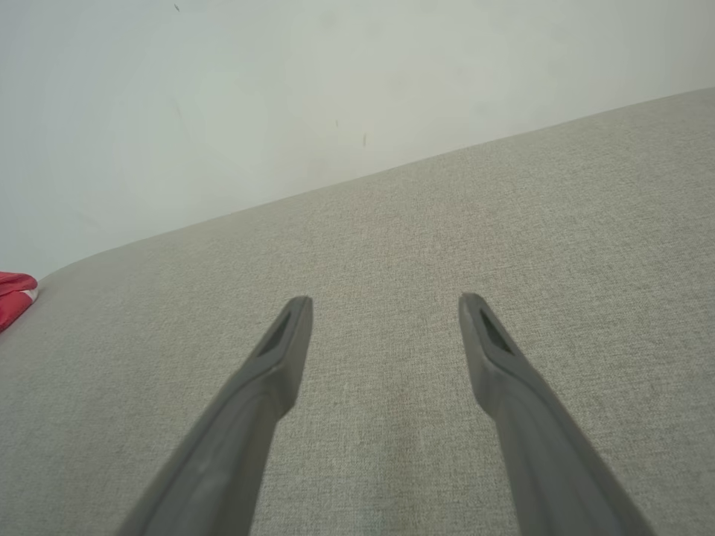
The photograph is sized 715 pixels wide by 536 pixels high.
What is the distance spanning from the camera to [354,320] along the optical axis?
0.233m

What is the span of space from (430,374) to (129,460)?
186 mm

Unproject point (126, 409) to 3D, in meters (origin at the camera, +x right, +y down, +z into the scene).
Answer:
(-0.154, 0.095, 0.249)

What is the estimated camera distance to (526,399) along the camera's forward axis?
68 mm

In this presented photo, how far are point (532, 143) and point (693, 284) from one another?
0.794 feet

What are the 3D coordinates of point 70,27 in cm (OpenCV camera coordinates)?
(-42.1, -35.2, 57.9)

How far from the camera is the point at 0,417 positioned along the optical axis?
0.304 metres

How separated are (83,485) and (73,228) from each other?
0.740 m

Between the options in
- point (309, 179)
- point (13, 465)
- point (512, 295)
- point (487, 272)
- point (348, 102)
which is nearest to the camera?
point (512, 295)

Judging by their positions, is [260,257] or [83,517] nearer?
[83,517]

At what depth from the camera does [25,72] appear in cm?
62.7

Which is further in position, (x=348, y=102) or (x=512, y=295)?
(x=348, y=102)

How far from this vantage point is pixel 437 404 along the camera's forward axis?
0.561 feet

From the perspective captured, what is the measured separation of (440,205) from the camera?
31.0cm

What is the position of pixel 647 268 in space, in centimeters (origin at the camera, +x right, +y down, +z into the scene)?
(16.0, -0.1, 18.2)

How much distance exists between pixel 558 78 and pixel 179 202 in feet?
2.198

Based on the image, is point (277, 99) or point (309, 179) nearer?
point (277, 99)

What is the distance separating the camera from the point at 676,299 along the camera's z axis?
0.532 feet

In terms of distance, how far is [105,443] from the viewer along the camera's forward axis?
0.770 ft

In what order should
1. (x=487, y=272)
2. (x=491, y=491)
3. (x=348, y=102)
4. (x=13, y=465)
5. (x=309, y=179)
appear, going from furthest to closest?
1. (x=309, y=179)
2. (x=348, y=102)
3. (x=13, y=465)
4. (x=487, y=272)
5. (x=491, y=491)

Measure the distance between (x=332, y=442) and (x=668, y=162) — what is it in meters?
0.306

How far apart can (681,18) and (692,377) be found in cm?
56.3

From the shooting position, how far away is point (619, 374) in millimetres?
147
